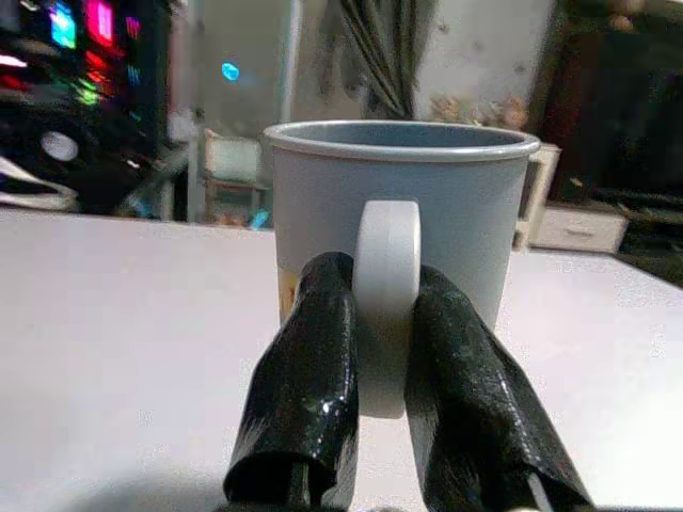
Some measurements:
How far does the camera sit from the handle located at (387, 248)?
8.2 cm
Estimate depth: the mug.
10.3 cm
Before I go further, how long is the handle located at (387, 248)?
4.5 cm
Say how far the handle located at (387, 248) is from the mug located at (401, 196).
2.5 cm
